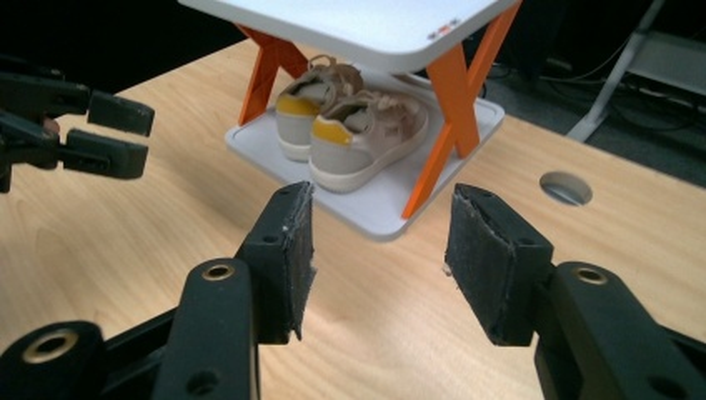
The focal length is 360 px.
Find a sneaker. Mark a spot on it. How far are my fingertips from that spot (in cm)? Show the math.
Where the fingertips would meet: pixel (381, 220), depth ≈ 11.2 cm
Sneaker: pixel (372, 129), depth ≈ 32.7 cm
Forward = object depth - fingertip depth = 32.7 - 11.2 = 21.5 cm
Right of the fingertips ≈ 0.9 cm
Down from the fingertips ≈ -7.0 cm
Straight-line distance = sqrt(forward^2 + right^2 + down^2) = sqrt(21.5^2 + 0.9^2 + (-7.0)^2) = 22.6 cm
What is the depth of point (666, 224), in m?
0.330
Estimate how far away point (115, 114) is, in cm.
26.1
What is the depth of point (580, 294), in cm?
6.2
